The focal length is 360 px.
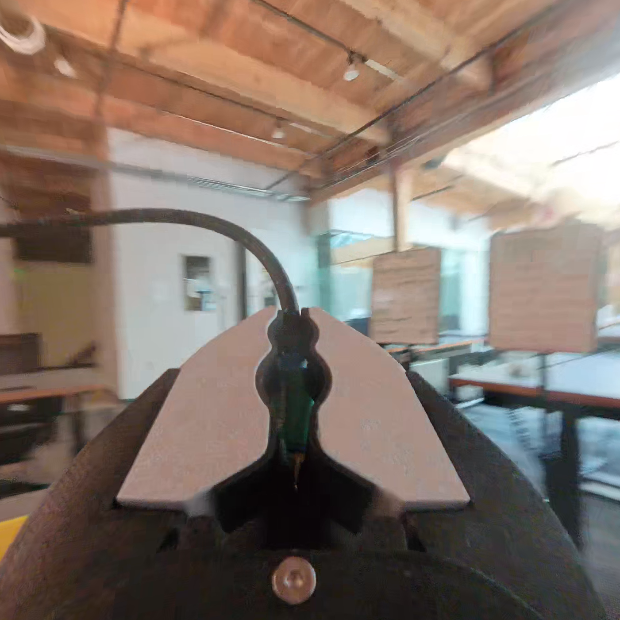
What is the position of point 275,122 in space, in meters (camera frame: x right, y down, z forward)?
(-0.457, -2.287, 4.594)

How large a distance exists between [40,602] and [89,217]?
147 mm

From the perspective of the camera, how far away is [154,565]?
48 millimetres

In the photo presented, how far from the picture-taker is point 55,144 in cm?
457.4

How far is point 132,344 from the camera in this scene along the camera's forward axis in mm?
4451

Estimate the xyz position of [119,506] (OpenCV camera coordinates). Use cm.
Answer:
(-3.4, 3.5, 5.9)

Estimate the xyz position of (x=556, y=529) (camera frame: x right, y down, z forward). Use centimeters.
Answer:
(4.1, 3.8, 6.0)

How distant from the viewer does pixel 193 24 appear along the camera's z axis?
3.069m

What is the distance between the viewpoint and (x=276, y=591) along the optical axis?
0.152ft

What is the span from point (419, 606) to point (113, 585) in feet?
0.136

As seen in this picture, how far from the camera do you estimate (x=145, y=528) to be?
56 mm

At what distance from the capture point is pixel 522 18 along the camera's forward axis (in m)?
3.306

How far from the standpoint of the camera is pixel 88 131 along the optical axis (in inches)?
175.80

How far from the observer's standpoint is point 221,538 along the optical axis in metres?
0.054

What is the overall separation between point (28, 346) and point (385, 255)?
2.172m
